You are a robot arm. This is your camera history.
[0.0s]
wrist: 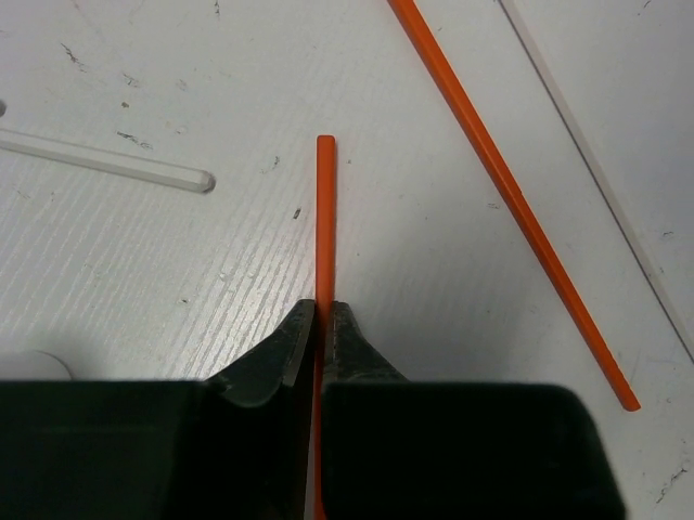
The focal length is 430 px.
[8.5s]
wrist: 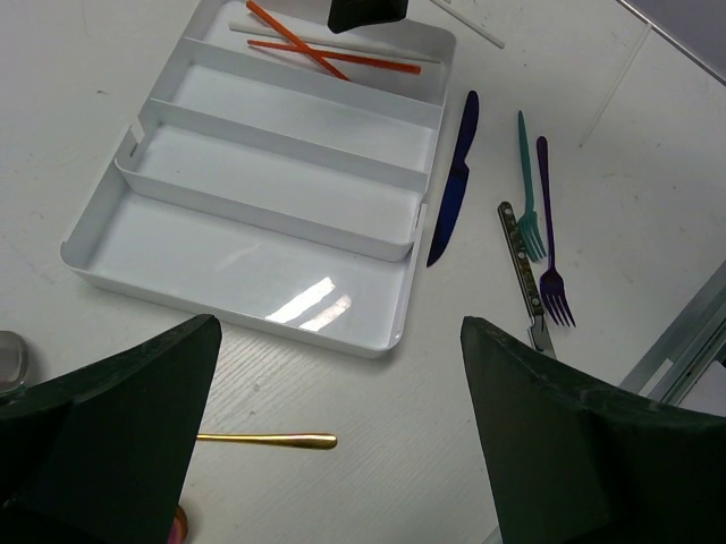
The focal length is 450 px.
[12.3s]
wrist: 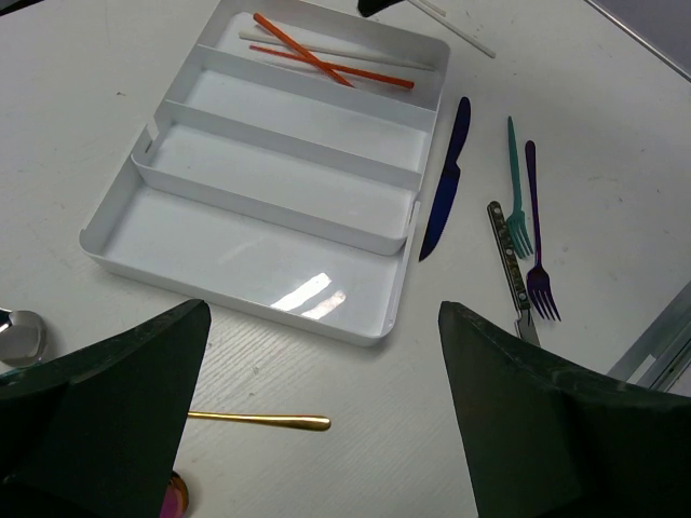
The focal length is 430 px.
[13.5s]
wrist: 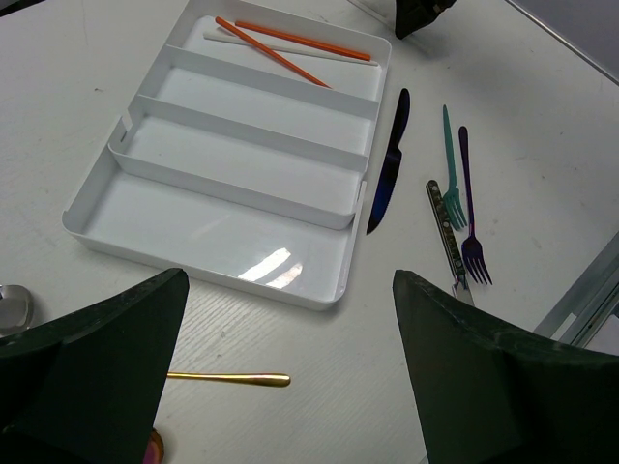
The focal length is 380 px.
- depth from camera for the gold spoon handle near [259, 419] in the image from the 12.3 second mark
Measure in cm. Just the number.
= 34.5
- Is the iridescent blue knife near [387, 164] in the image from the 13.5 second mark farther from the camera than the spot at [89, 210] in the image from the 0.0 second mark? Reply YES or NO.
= YES
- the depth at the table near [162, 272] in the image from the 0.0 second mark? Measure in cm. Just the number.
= 15.2
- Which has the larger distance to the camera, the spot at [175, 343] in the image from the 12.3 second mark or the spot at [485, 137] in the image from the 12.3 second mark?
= spot at [485, 137] in the image from the 12.3 second mark
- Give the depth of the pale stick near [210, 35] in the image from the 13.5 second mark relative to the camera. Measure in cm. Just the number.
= 49.6
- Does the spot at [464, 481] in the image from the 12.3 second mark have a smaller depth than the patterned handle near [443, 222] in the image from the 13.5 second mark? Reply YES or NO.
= YES
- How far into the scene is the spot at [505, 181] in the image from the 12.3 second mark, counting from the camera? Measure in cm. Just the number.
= 45.6
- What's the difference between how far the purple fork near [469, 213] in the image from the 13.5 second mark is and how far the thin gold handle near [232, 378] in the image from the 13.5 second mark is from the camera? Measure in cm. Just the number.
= 9.1
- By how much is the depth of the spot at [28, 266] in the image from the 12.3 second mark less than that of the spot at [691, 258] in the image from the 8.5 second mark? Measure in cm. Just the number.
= 7.3
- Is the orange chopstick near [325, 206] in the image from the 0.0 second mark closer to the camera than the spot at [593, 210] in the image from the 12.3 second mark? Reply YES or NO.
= YES
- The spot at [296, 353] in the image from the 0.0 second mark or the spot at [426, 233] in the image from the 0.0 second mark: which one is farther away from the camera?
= spot at [426, 233] in the image from the 0.0 second mark
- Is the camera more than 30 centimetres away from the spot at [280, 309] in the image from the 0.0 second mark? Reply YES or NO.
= NO
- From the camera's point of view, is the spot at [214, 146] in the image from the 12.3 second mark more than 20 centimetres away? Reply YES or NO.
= YES
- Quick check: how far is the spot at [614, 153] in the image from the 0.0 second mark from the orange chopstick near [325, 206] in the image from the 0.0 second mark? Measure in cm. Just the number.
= 11.2
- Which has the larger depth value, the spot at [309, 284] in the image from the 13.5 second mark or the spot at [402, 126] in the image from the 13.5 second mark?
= spot at [402, 126] in the image from the 13.5 second mark
